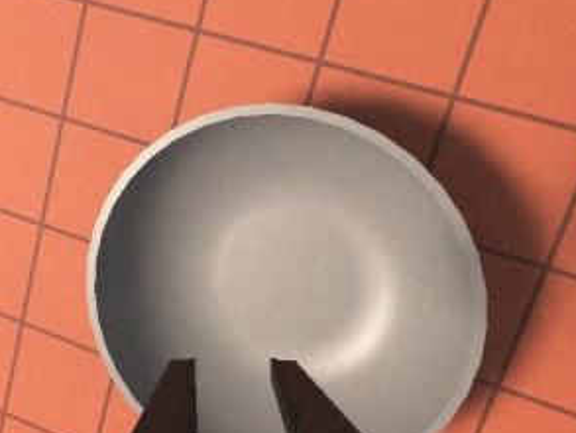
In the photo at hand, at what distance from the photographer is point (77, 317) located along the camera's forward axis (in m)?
0.252

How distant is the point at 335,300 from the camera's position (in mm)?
230

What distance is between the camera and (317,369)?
235mm

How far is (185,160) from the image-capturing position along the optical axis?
0.211 metres

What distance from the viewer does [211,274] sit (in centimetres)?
23.5

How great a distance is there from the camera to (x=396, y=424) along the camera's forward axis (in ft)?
0.701

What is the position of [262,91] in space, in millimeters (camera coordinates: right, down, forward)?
(-9, -42, 223)

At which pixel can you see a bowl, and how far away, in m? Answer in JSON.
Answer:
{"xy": [288, 280], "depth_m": 0.231}

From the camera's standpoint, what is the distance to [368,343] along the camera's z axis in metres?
0.229

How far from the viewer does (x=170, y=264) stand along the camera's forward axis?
0.760ft
